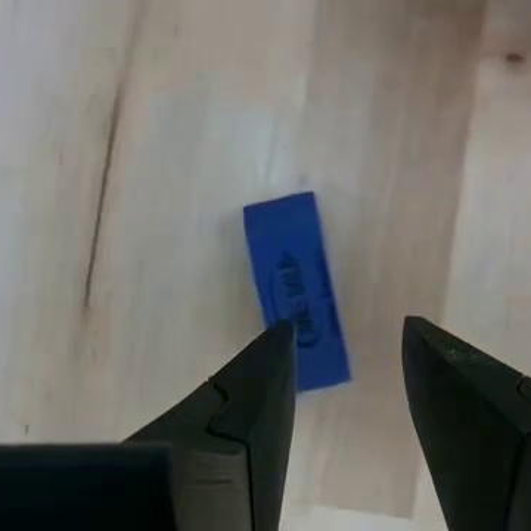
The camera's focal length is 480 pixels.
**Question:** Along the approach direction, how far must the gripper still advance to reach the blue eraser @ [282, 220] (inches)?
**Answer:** Something like 0.6 inches.

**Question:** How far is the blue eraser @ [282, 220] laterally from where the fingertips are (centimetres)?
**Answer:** From here, 1.7 centimetres left.

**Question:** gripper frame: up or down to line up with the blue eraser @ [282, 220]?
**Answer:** Move the gripper up.

